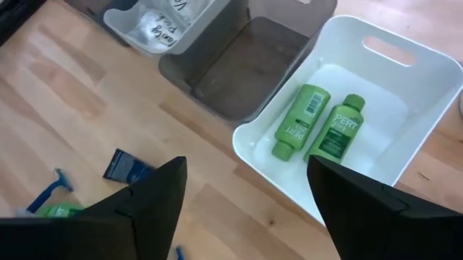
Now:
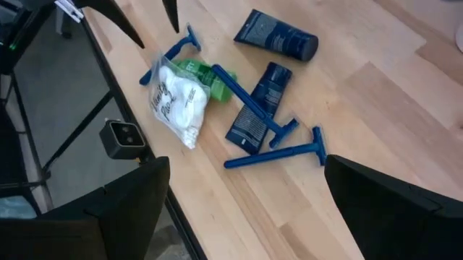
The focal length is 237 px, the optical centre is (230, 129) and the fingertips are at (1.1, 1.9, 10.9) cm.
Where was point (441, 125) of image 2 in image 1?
[259, 223]
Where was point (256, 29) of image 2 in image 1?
[119, 168]
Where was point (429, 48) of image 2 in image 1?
[239, 168]
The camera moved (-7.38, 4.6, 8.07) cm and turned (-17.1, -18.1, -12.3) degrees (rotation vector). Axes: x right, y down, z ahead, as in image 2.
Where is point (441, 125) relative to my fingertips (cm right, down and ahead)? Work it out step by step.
Same point in image 1: (259, 223)
Lens distortion: small
Corrected for the turn = (259, 223) rotated by (17.1, 18.1, 12.3) degrees = (321, 164)
Disparity in x = 321 - 441 = -120 px
Pixels from centre = 321 - 230 = 91 px
Depth = (focal length * move right - pixels from centre * move ahead) / disparity = (237 * (-7.38) - 91 * 8.07) / (-120) = (-1749.06 - 734.37) / (-120) = -2483.43 / (-120) = 20.7 cm
Right of the camera ≈ 18.7 cm
Down from the camera ≈ -0.4 cm
From the fingertips = (right, down, depth) - fingertips = (18.7, -0.4, 20.7) - (1.1, 1.9, 10.9) = (17.6, -2.3, 9.8) cm
Is that point where the fingertips would close? no
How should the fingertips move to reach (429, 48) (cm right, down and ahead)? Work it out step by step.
Same point in image 1: (239, 168)
Lens distortion: small
Corrected for the turn = (239, 168) rotated by (17.1, 18.1, 12.3) degrees = (316, 106)
Disparity in x = 316 - 429 = -113 px
Pixels from centre = 316 - 230 = 86 px
Depth = (focal length * move right - pixels from centre * move ahead) / disparity = (237 * (-7.38) - 86 * 8.07) / (-113) = (-1749.06 - 694.02) / (-113) = -2443.08 / (-113) = 21.6 cm
Right of the camera ≈ 18.4 cm
Down from the camera ≈ -7.6 cm
From the fingertips = (right, down, depth) - fingertips = (18.4, -7.6, 21.6) - (1.1, 1.9, 10.9) = (17.3, -9.5, 10.7) cm
Is that point where the fingertips would close? no
